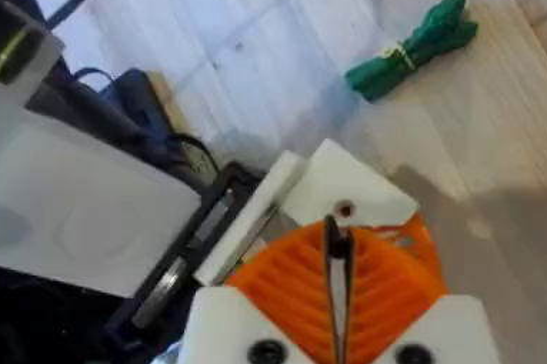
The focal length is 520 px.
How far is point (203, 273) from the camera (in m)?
0.234
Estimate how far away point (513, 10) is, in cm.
37.0
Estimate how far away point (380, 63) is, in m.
0.378
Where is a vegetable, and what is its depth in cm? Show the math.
Position in the image: (409, 50)
Edge pixels: (353, 89), (466, 14)
Size in pixels = √((466 - 353)² + (89 - 14)²) = 136 px
True size ≈ 9.6 cm
Distance from the camera = focal length · true size / size in pixels = 520 · 9.6 / 136 = 36.7 cm
